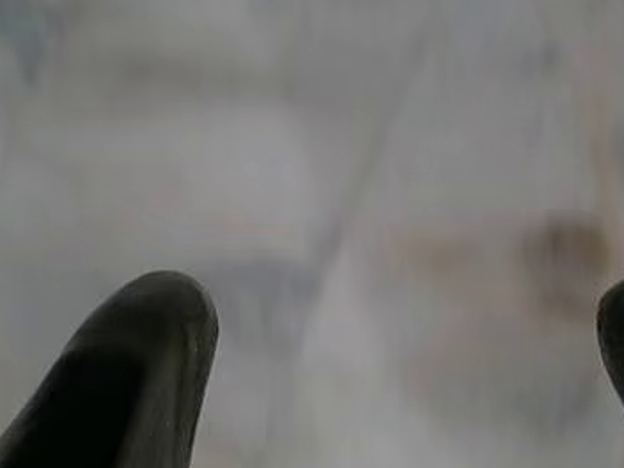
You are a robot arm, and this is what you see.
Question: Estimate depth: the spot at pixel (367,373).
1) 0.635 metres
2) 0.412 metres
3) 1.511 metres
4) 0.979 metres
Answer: 1) 0.635 metres

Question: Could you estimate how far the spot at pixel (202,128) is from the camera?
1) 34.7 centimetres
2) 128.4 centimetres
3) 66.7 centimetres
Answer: 3) 66.7 centimetres

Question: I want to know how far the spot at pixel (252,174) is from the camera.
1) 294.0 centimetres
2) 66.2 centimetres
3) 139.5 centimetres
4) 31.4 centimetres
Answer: 2) 66.2 centimetres

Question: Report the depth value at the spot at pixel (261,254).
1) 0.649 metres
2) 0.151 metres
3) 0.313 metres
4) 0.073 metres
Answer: 1) 0.649 metres

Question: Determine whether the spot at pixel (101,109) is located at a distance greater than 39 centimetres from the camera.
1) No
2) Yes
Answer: 2) Yes

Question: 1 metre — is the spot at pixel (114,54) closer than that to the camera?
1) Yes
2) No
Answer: 1) Yes

